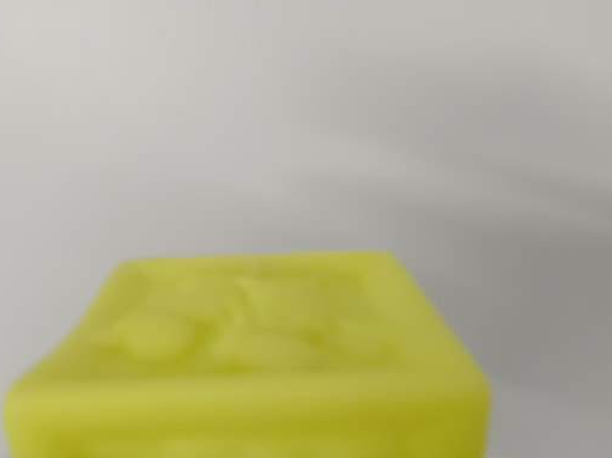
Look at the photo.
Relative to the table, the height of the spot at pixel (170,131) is 0.00 m.
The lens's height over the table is 0.29 m.
